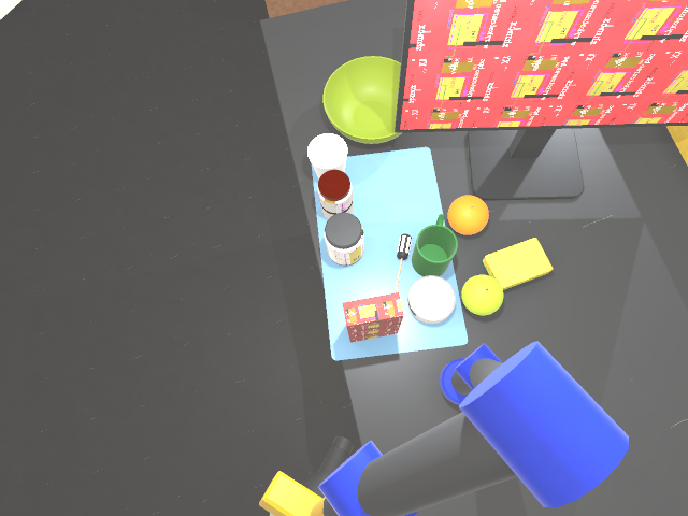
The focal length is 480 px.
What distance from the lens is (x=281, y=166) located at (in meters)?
2.046

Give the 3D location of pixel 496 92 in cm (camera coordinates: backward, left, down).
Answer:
(-76.0, -24.3, -26.4)

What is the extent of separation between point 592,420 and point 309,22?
1105 millimetres

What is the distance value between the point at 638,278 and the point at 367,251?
51.0 centimetres

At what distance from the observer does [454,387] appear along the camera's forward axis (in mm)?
804

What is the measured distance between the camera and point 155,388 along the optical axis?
1774mm

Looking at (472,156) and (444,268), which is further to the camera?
(472,156)

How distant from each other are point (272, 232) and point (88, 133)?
99.2 centimetres

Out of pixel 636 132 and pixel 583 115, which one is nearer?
pixel 583 115

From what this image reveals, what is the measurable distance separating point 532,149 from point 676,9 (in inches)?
14.04

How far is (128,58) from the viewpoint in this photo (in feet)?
7.441

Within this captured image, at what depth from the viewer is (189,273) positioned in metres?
1.911

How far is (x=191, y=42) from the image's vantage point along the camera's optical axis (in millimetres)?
2281

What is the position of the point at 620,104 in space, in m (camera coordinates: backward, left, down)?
(-0.788, -0.459, -0.254)

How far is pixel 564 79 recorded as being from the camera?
728 mm

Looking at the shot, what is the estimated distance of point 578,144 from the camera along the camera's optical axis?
3.226 ft

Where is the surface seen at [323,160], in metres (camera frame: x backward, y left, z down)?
(-0.972, 0.043, -0.199)

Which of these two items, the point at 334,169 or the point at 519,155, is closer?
the point at 334,169

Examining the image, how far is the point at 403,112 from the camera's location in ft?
2.652

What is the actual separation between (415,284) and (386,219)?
15.5 cm

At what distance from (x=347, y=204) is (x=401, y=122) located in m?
0.177
